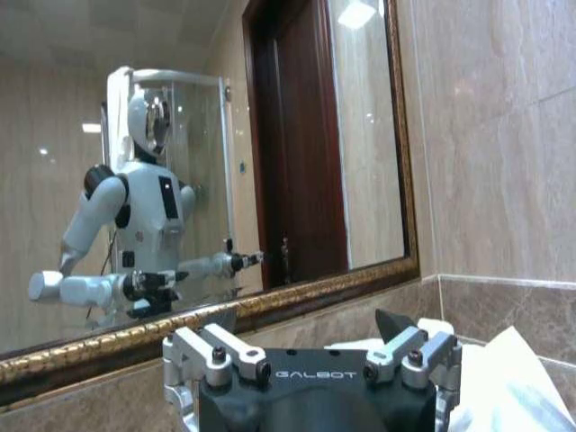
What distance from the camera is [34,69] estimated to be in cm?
102.9

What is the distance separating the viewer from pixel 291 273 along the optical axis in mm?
1678

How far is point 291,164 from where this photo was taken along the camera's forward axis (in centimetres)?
165.9

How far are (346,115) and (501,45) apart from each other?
0.513 m

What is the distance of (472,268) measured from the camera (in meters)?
0.743

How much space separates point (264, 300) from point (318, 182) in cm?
94.4

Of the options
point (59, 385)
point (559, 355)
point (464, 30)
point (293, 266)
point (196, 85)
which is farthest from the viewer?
point (196, 85)

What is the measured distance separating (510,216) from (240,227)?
161.3 centimetres

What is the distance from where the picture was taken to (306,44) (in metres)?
1.493

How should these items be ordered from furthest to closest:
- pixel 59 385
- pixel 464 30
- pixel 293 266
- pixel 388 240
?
1. pixel 293 266
2. pixel 388 240
3. pixel 464 30
4. pixel 59 385

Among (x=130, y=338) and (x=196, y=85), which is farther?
(x=196, y=85)

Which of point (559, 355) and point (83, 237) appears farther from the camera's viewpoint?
point (83, 237)

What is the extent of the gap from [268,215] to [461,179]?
112.0 centimetres

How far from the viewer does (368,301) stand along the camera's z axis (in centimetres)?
66.9

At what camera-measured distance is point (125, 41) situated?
1.226 m

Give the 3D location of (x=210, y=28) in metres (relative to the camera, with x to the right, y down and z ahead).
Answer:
(-0.627, -1.114, 2.277)

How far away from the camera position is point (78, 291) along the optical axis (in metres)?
0.921

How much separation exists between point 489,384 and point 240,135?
1.783 meters

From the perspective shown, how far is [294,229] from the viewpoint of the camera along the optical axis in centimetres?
163.8

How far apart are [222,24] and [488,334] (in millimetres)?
2268

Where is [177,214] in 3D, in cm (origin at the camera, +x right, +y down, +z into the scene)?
(-44.5, -1.6, 115.6)

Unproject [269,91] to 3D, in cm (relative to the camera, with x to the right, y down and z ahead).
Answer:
(-13.2, -58.9, 179.7)

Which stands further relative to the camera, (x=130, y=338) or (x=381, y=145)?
(x=381, y=145)
